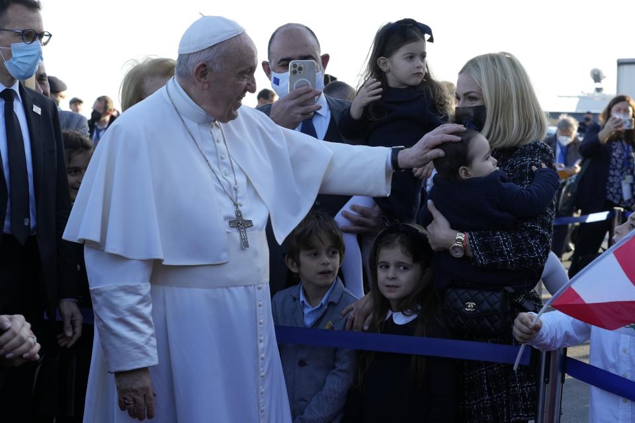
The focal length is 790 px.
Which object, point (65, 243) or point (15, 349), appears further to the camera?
point (65, 243)

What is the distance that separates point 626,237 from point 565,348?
0.87 metres

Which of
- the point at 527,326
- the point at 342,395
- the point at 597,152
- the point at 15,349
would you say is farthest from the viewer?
the point at 597,152

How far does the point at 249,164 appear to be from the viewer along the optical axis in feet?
10.8

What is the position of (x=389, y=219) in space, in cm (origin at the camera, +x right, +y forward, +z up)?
(39, 429, -4)

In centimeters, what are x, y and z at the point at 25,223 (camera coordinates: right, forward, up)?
(-129, 347, -5)

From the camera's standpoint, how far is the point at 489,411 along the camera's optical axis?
333 cm

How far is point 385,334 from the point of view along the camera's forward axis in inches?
136

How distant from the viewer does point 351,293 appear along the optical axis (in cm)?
418

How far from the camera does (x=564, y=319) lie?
129 inches

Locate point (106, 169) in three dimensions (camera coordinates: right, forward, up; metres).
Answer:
(-0.81, 3.02, 0.16)

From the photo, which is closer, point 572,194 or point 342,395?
point 342,395

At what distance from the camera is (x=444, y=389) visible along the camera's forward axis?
3385 mm

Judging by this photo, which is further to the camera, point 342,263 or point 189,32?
point 342,263

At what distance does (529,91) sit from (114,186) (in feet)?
6.13

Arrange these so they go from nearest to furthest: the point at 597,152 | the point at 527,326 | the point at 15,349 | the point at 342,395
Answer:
the point at 15,349 → the point at 527,326 → the point at 342,395 → the point at 597,152

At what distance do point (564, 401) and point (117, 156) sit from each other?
166 inches

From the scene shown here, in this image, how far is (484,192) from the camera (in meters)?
3.14

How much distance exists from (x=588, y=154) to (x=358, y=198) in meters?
5.74

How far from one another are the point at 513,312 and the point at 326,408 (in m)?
0.99

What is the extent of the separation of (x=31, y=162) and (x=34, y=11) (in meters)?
0.73

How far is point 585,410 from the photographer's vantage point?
5.70m

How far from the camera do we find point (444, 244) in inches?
127
